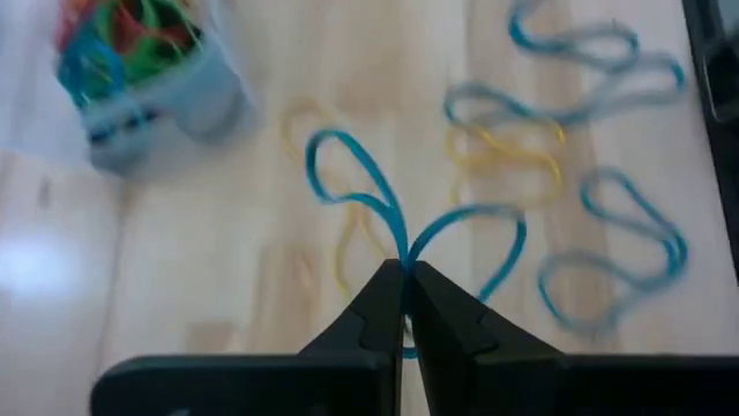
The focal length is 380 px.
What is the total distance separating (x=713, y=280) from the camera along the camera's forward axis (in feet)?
0.66

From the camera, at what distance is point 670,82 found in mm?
230

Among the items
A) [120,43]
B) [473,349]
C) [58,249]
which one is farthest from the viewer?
[58,249]

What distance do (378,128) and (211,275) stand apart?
14.4 cm

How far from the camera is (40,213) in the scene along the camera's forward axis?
0.882 feet

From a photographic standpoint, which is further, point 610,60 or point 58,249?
point 58,249

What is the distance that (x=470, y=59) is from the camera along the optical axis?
0.25 metres

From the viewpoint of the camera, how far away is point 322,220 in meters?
0.24

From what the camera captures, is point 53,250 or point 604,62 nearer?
point 604,62

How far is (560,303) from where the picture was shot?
208 mm

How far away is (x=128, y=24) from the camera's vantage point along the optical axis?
230mm

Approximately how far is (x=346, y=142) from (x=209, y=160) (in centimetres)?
9.8

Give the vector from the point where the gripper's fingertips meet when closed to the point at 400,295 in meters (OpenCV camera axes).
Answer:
(-0.004, -0.001, -0.028)

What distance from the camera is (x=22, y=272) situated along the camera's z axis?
10.19 inches

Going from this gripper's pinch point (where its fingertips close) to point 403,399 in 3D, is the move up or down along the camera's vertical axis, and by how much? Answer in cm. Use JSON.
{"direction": "down", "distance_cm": 8.5}

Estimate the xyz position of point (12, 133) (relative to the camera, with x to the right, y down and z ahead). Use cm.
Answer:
(-28.3, -6.1, 29.1)

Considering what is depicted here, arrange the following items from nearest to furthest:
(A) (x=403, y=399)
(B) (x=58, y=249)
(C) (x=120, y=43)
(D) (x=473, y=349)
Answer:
(D) (x=473, y=349)
(A) (x=403, y=399)
(C) (x=120, y=43)
(B) (x=58, y=249)

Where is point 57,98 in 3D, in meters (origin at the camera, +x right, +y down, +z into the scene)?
(-0.250, -0.089, 0.293)

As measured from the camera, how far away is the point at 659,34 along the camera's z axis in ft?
0.78

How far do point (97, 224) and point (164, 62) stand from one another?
0.12m

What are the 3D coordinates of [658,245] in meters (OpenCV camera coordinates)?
(0.161, 0.019, 0.208)

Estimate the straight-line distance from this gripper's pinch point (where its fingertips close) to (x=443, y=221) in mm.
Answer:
124

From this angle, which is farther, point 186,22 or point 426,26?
point 426,26

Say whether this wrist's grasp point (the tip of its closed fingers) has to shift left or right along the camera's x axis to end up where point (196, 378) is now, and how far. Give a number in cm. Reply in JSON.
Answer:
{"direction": "left", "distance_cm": 2.7}

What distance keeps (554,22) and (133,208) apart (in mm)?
317

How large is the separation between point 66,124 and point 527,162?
0.34 m

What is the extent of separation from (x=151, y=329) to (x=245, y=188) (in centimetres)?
10.7
